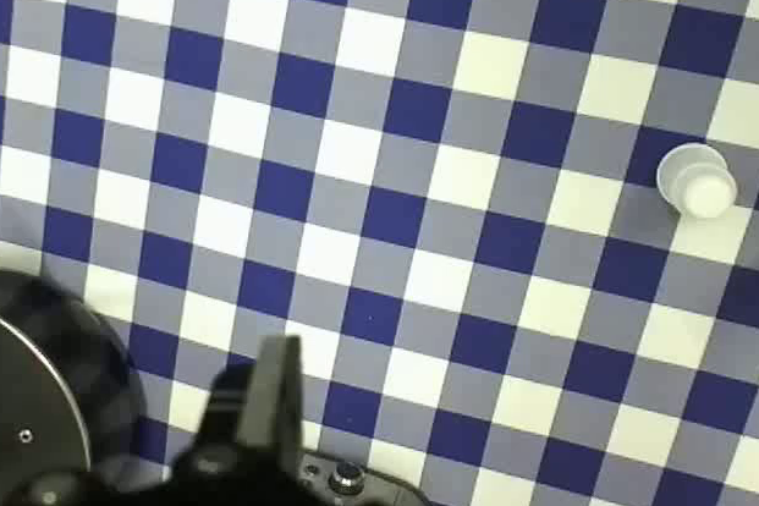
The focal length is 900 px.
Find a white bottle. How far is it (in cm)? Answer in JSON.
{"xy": [697, 185], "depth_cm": 55.3}
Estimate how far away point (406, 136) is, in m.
0.66
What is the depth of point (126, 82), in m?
0.69
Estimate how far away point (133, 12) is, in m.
0.68
